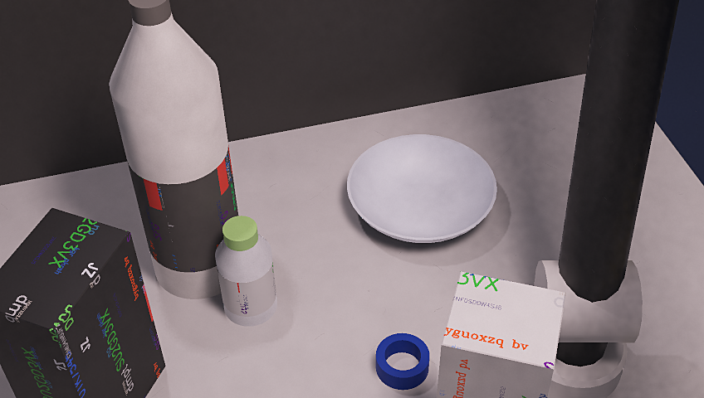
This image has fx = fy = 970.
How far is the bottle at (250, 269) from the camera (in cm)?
84.4
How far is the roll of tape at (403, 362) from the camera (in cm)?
86.6
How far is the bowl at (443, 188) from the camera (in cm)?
98.3
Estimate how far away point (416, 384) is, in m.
0.85
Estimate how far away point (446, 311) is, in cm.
91.0
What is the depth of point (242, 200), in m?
1.01
